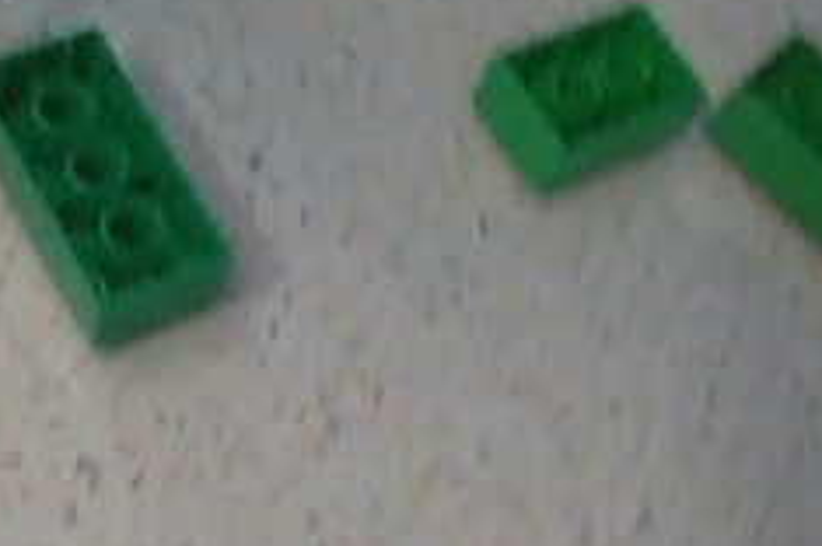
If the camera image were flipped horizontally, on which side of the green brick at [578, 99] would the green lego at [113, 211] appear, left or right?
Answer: right
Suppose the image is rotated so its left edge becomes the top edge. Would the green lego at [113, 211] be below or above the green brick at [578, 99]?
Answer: above
